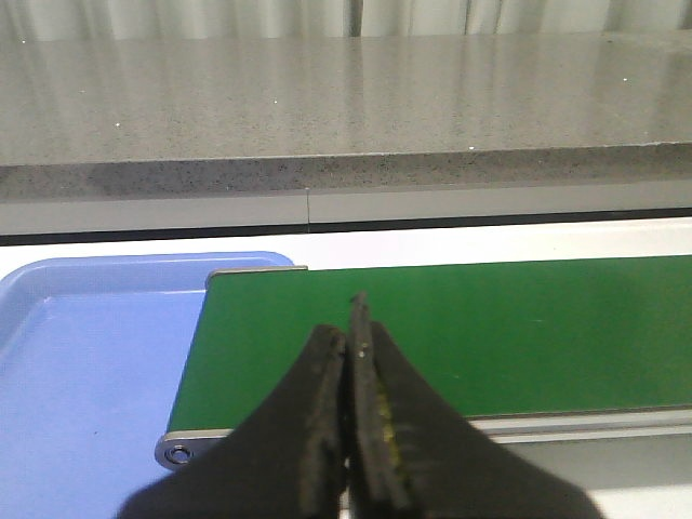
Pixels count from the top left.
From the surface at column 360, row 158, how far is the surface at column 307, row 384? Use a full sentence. The surface at column 360, row 158 and the surface at column 307, row 384 sit about 18.4 inches from each other.
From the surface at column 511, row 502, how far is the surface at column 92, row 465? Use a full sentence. The surface at column 511, row 502 and the surface at column 92, row 465 sit about 14.0 inches from each other.
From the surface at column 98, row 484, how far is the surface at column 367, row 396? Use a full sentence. The surface at column 98, row 484 and the surface at column 367, row 396 sit about 12.4 inches from each other.
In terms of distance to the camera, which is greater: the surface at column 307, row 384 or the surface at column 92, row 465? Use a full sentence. Of the surface at column 307, row 384 and the surface at column 92, row 465, the more distant from the viewpoint is the surface at column 92, row 465.
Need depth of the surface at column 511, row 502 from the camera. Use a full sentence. In this image, the depth of the surface at column 511, row 502 is roughly 2.0 inches.
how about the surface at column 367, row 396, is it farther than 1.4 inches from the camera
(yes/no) yes
